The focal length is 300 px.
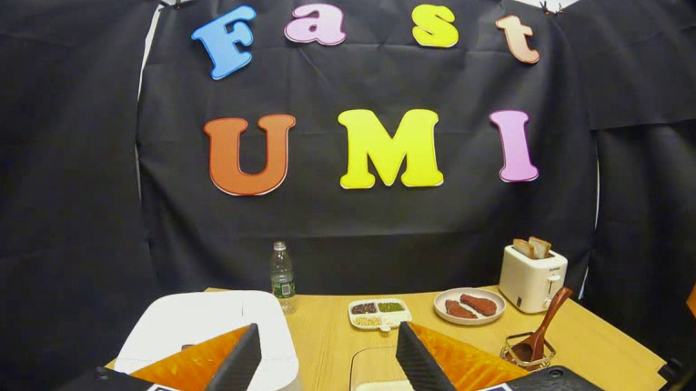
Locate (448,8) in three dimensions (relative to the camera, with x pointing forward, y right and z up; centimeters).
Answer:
(86.9, 40.0, 84.0)

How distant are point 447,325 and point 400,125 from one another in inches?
28.14

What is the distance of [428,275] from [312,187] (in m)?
0.537

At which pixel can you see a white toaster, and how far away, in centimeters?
(532, 275), 59.2 centimeters

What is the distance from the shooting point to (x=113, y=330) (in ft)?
2.134

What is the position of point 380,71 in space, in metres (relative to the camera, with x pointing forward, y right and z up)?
(0.934, 0.117, 0.497)

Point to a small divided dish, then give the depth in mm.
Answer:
(379, 312), 712 mm

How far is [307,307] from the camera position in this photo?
0.757 m

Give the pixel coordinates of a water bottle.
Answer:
[281, 277]

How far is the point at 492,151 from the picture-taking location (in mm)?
910

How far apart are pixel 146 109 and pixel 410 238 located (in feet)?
3.706

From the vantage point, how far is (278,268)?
730 mm

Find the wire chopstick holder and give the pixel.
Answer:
(525, 351)

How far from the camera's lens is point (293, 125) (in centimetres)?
93.5

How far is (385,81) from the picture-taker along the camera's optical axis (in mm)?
936

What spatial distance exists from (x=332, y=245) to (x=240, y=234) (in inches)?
12.43

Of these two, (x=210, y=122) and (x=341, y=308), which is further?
(x=210, y=122)

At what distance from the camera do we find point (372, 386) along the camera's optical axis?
1.308 feet

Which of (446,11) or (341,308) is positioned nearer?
(341,308)

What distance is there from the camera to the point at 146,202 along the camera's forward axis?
895 millimetres

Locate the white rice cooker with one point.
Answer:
(196, 330)

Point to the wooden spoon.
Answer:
(547,323)
